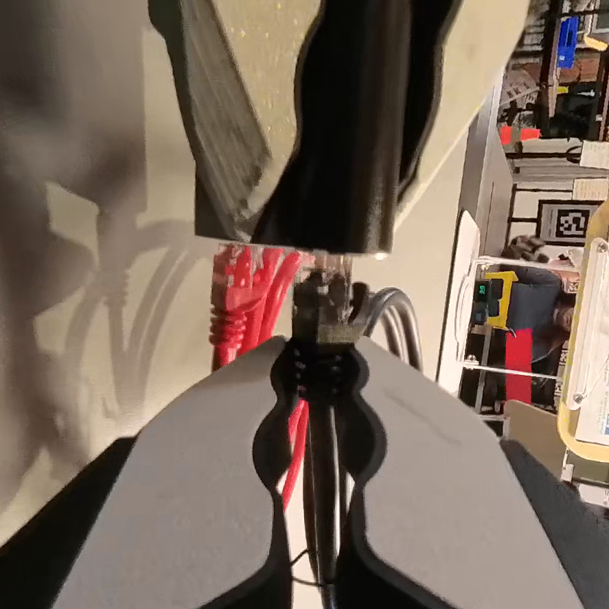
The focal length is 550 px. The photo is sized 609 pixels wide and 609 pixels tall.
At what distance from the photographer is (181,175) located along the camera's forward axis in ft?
0.660

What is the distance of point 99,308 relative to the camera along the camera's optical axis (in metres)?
0.170

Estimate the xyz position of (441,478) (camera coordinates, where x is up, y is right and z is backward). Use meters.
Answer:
(-0.028, 0.021, -0.082)

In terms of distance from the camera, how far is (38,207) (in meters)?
0.150

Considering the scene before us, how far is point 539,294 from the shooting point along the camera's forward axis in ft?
8.221

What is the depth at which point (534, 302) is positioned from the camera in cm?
248.2

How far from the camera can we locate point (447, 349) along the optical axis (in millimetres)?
665

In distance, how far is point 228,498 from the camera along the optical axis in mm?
80

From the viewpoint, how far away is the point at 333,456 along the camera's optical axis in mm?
118

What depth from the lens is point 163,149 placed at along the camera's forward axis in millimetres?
193

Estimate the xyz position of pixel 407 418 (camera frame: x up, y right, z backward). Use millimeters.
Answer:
(-21, 19, -97)

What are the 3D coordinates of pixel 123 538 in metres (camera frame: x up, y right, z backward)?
(-0.033, -0.025, -0.074)
